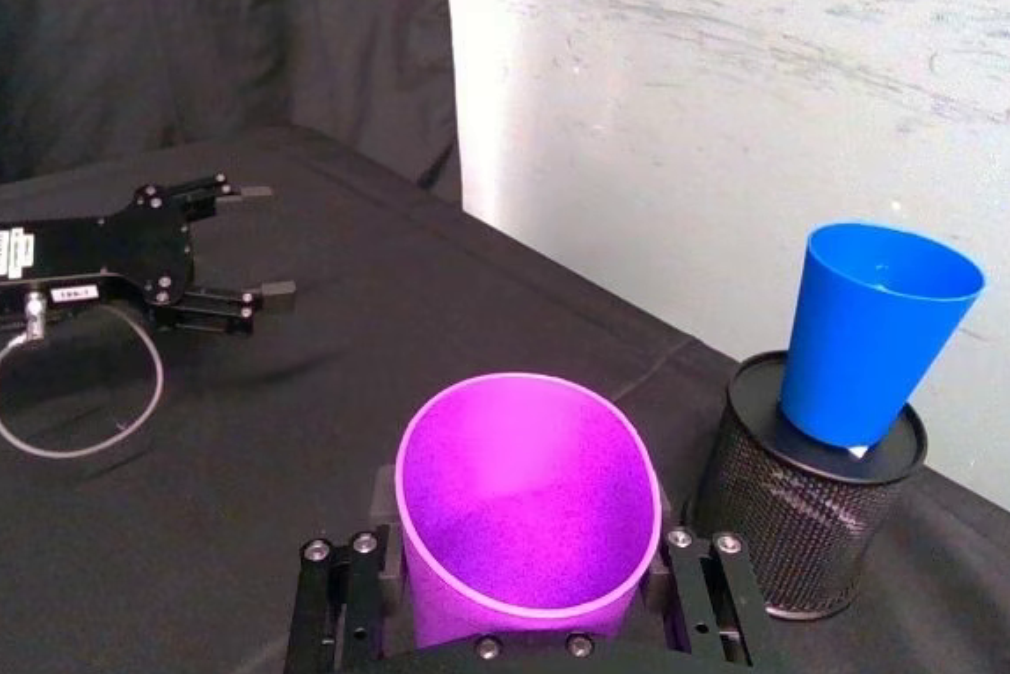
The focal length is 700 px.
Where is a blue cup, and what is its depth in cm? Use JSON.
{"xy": [885, 293], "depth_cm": 24.9}
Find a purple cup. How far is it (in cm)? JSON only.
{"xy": [526, 484], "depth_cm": 17.1}
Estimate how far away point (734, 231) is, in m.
0.77
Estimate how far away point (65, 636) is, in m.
0.31
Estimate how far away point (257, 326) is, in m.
0.51
